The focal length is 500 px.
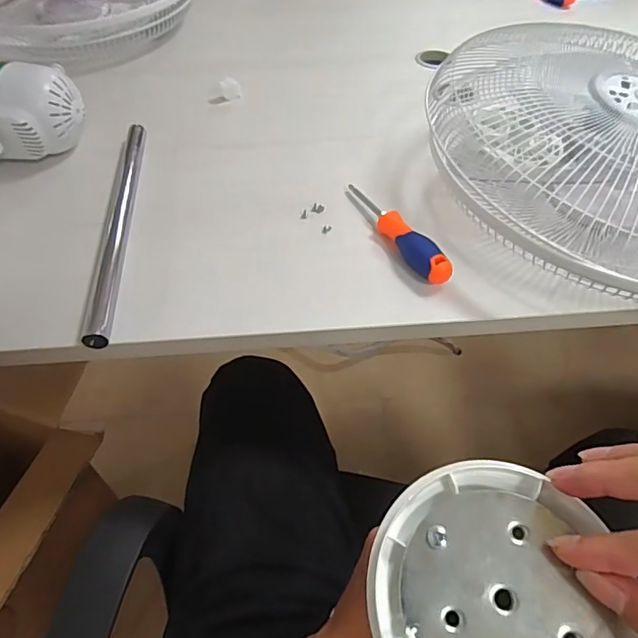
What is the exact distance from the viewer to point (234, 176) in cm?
63.5

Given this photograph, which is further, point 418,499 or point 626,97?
point 626,97

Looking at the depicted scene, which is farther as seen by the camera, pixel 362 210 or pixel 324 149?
pixel 324 149

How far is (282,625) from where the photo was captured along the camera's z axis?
448 mm

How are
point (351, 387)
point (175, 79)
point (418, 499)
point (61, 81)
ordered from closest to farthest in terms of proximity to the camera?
point (418, 499) → point (61, 81) → point (175, 79) → point (351, 387)

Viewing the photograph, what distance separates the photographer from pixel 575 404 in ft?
4.322

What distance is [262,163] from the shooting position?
0.656 metres

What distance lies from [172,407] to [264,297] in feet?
2.731

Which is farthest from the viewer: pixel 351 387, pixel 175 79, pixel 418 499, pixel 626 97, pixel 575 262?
pixel 351 387

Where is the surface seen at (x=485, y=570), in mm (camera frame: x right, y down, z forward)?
(69, 103, 214)

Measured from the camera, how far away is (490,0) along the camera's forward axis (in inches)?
42.09

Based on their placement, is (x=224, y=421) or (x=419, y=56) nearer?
(x=224, y=421)

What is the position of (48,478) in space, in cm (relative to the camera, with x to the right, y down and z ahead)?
(-33.6, 19.7, 62.0)

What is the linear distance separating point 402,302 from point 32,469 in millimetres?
528

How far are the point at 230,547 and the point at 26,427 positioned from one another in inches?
23.08

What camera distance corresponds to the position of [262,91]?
0.794 metres

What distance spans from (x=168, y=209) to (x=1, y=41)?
1.633 feet

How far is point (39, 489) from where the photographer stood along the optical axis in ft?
2.006

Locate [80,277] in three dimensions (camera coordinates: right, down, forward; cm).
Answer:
(-28.2, -5.0, 58.3)

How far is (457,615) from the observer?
0.208 m

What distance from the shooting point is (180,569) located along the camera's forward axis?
19.73 inches

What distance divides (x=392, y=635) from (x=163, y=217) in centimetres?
49.1

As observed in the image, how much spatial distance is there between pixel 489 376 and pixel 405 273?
98.4 cm
